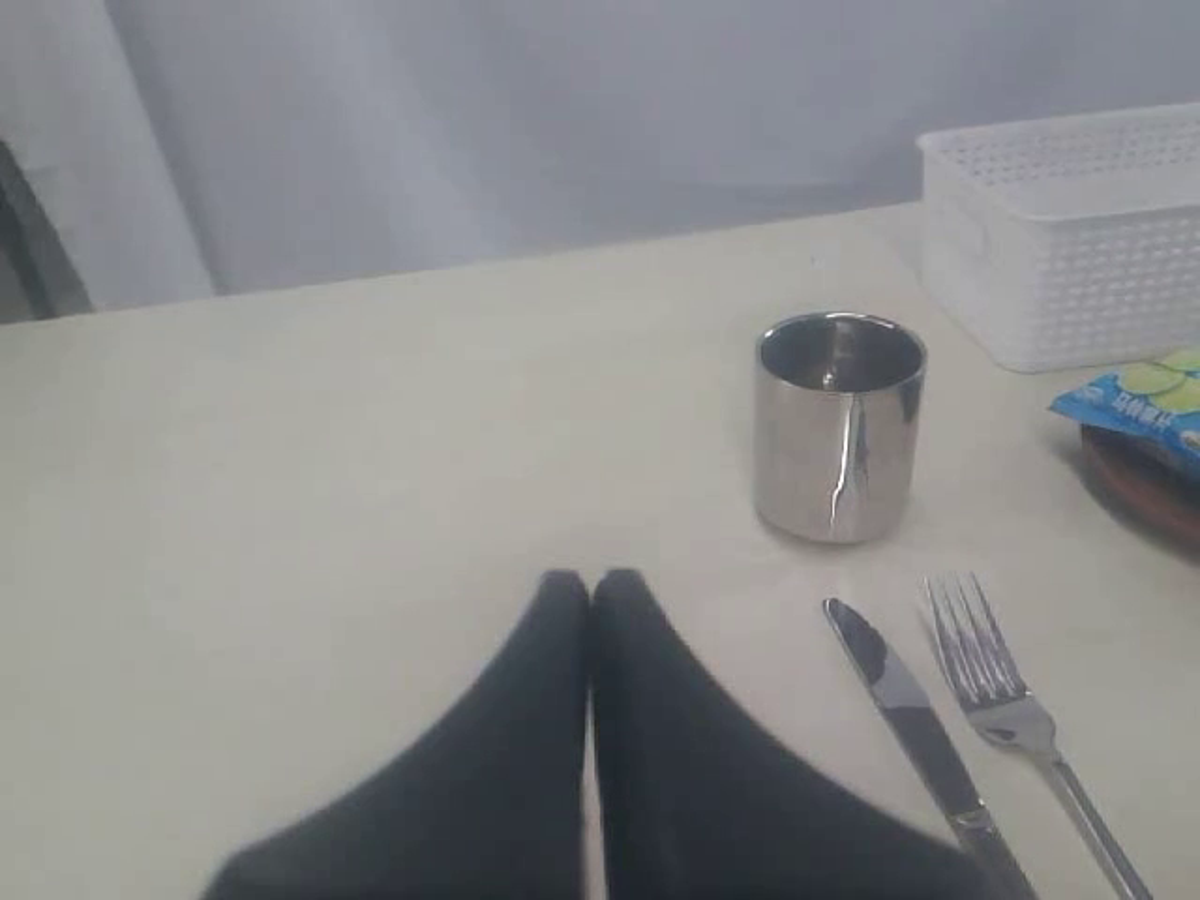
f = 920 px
### What would you say the width of the cup is? I need it in millimetres.
61 mm wide.

### Which of these two is further from the camera: the basket, the cup?
My answer is the basket.

### need distance the basket at (1069,229) to the cup at (842,424)
I need it in millimetres.
Around 174 mm.

### What would a ruler say the cup is, lengthwise? I need it in millimetres.
I make the cup about 95 mm.

